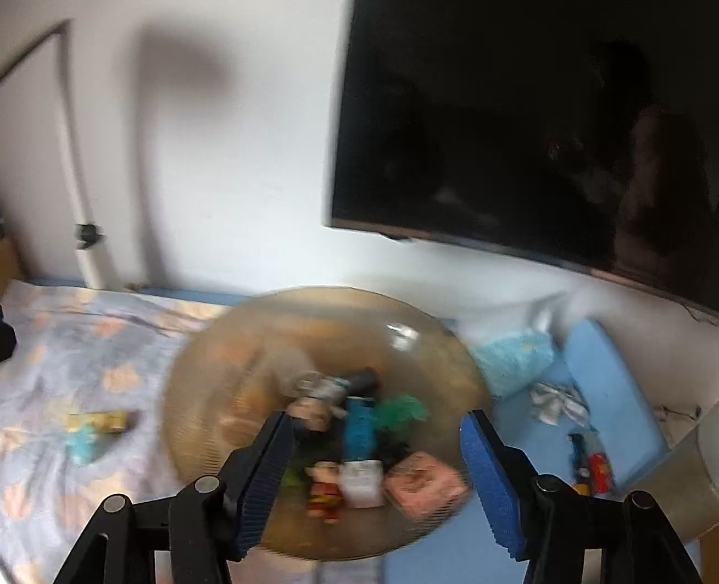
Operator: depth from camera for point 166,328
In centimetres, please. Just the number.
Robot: 37.8
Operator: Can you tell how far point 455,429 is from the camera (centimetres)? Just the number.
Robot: 26.9
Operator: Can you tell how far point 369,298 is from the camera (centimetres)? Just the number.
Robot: 35.3
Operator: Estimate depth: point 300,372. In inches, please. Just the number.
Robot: 11.9
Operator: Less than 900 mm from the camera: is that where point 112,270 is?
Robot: yes
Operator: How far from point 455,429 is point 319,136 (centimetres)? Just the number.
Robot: 32.0
